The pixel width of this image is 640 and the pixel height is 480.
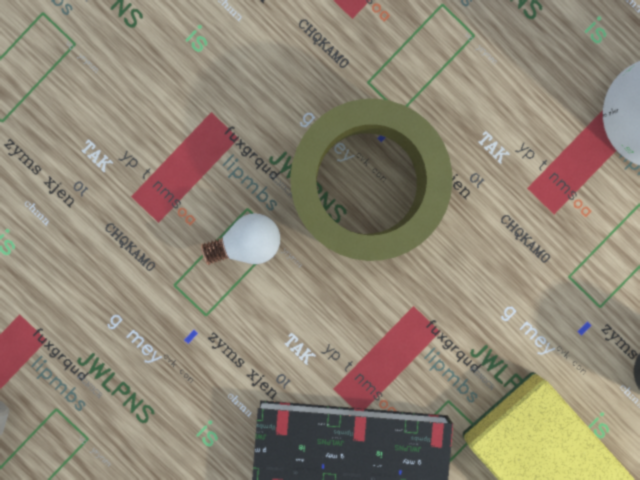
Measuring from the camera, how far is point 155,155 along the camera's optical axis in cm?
50.1

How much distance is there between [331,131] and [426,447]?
0.239m

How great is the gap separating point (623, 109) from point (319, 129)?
0.695ft

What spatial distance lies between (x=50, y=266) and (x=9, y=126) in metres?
0.110

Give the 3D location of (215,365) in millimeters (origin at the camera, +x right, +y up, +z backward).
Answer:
(-80, -96, -506)

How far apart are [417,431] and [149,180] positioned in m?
0.273

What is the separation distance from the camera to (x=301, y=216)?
1.492 ft

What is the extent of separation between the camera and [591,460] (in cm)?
47.9

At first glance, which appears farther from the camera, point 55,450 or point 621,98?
point 55,450

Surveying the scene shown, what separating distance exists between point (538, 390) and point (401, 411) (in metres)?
0.102

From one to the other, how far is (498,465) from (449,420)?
0.150ft

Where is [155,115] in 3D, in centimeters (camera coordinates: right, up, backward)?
(-12.4, 9.4, -50.0)

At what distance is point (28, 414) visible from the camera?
1.665 feet

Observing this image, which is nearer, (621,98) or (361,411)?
(621,98)

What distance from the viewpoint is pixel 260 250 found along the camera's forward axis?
469mm

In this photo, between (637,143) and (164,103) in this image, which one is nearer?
(637,143)

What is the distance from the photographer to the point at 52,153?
0.501 m

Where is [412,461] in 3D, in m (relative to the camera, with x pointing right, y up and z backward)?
(0.068, -0.162, -0.487)

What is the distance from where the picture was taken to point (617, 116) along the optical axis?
1.546ft

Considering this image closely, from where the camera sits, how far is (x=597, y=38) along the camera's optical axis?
0.498m

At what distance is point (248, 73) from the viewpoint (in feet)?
1.638
